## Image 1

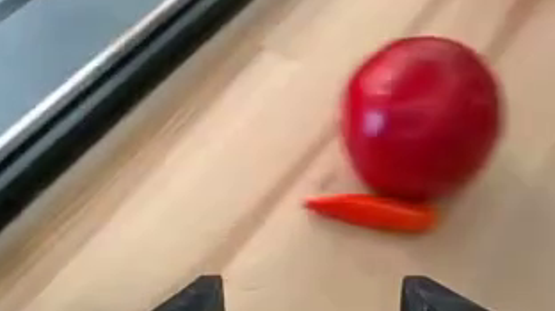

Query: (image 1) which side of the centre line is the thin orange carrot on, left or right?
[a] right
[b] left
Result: [a]
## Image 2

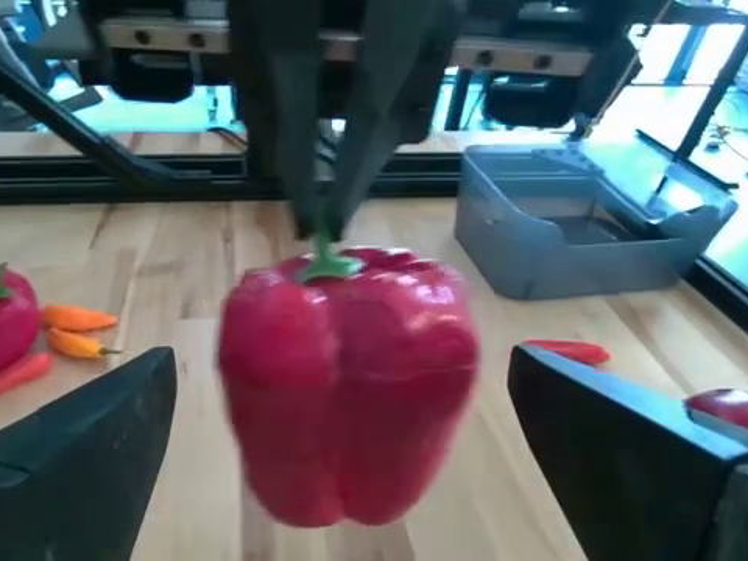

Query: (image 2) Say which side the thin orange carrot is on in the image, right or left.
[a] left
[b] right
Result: [a]
